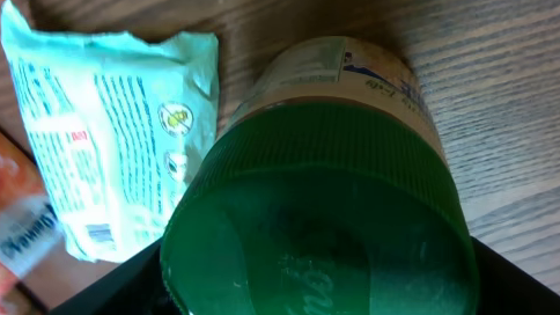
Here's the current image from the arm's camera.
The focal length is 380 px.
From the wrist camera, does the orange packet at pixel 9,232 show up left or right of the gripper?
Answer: left
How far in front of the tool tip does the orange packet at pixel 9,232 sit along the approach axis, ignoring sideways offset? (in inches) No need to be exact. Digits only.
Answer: 2
